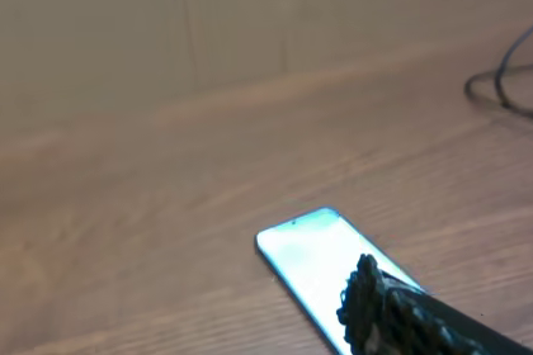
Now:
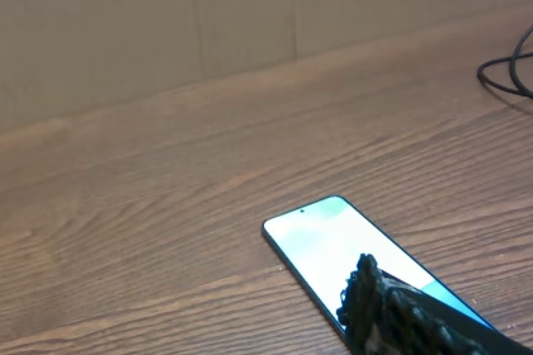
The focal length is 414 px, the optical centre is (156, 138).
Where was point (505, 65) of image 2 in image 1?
[491, 80]
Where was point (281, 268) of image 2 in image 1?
[273, 280]
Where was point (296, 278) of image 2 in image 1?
[288, 290]
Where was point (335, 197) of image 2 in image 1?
[326, 208]
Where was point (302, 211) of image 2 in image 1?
[294, 222]
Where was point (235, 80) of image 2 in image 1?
[228, 93]
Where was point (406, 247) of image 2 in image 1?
[396, 259]
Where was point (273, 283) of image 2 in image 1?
[265, 295]
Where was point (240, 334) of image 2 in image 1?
[233, 347]
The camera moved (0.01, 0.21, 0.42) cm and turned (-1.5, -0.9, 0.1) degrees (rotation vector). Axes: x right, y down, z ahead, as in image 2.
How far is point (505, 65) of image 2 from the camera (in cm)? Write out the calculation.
Match in image 1: (491, 80)
Lens distortion: too large to triangulate
Estimated depth ≈ 50.1 cm
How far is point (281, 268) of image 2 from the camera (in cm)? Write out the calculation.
Match in image 1: (273, 280)
Lens distortion: small
With the camera's turn undone = (273, 280) rotated by (1.5, 0.9, -0.1) degrees = (279, 268)
Shift in x = 279 - 281 = -2 px, too small to triangulate
Estimated depth ≈ 30.6 cm
